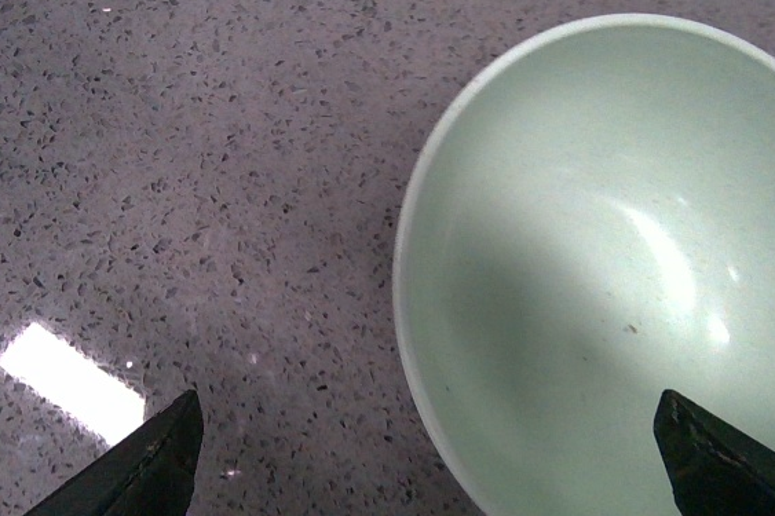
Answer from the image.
Q1. Hey, is the green bowl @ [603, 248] within 70 millimeters of your fingertips right now? Reply YES or NO.
A1. NO

